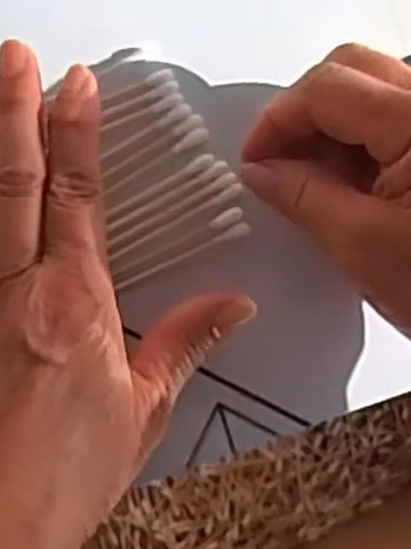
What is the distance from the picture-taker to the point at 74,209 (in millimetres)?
292

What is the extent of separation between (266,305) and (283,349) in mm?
19

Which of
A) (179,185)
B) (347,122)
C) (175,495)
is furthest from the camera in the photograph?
(175,495)

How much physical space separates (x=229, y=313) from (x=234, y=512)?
48.6 centimetres

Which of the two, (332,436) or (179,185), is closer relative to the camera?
(179,185)

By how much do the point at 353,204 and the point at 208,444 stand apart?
10.9 centimetres

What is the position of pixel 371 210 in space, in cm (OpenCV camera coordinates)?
(5.2, -2.0, 27.4)

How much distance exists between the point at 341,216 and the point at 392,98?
0.040 m

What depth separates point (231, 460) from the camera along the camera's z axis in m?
0.753

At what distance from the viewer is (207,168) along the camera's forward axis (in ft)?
1.079

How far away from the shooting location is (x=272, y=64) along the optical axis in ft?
1.095

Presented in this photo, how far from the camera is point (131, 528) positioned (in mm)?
757

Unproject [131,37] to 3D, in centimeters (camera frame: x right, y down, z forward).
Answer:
(-2.8, -9.1, 33.1)

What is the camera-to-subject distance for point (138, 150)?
32.5 centimetres

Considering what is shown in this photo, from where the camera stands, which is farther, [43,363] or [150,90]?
[150,90]

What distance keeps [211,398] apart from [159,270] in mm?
52

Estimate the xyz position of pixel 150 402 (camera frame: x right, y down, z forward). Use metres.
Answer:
(-0.018, 0.042, 0.292)

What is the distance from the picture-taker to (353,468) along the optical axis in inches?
30.04

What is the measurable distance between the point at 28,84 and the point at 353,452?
1.802 ft

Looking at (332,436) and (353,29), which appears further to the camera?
(332,436)

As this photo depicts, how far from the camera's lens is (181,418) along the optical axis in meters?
0.326

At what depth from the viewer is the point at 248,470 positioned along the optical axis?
75.5 centimetres

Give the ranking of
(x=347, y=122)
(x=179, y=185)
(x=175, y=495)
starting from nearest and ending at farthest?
1. (x=347, y=122)
2. (x=179, y=185)
3. (x=175, y=495)
